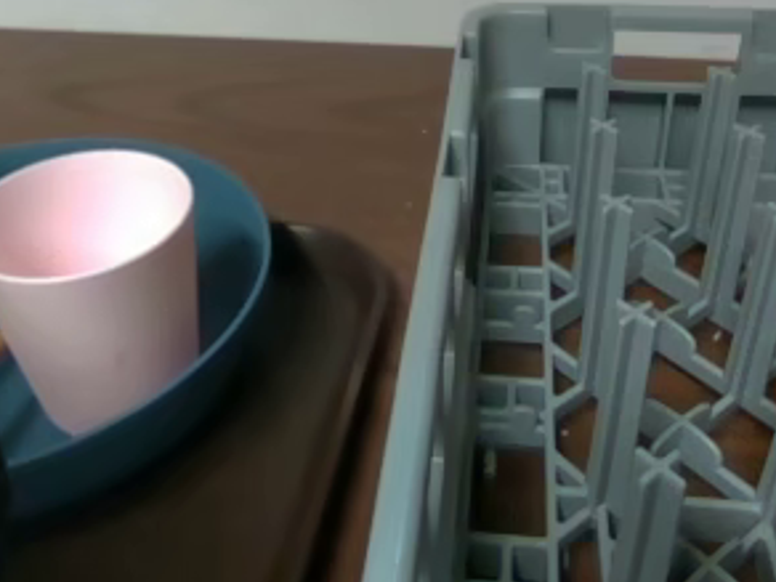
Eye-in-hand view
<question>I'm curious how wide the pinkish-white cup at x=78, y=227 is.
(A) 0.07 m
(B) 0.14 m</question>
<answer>(A)</answer>
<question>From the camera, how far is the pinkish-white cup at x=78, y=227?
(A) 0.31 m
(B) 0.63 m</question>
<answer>(A)</answer>
